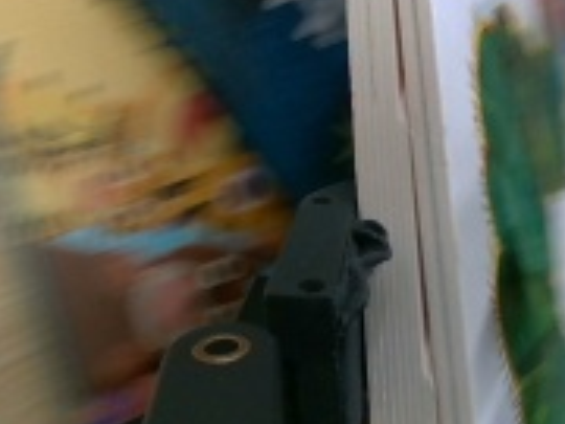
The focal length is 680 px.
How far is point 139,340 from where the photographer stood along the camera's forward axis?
138mm

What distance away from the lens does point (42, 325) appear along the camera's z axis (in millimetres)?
148

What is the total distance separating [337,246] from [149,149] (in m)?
0.066

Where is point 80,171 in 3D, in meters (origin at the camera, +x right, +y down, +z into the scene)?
(-0.037, -0.008, 0.137)

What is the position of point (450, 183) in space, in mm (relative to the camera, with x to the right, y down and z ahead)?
(24, -4, 97)

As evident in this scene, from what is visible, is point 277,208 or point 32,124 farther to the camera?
point 277,208

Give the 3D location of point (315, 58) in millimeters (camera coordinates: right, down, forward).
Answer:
(8, -35, 159)

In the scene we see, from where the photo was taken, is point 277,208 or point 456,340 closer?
point 456,340

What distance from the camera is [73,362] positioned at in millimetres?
132

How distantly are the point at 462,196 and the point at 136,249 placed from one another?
0.223 feet

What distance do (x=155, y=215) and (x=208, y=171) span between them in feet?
0.050

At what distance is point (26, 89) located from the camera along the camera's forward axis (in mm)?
135

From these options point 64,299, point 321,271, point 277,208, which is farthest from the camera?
point 277,208

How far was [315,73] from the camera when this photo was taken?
159mm

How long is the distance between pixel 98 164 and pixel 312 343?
0.243 ft

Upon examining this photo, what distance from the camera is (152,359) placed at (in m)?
0.139

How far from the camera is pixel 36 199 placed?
133 mm

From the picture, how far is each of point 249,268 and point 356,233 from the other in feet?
0.195

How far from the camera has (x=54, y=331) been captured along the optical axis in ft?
0.443

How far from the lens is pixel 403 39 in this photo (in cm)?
10.6

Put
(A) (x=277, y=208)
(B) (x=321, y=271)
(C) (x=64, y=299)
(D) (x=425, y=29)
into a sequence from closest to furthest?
(B) (x=321, y=271) < (D) (x=425, y=29) < (C) (x=64, y=299) < (A) (x=277, y=208)

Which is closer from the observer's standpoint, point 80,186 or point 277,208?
point 80,186

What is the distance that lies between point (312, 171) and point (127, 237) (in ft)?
0.138
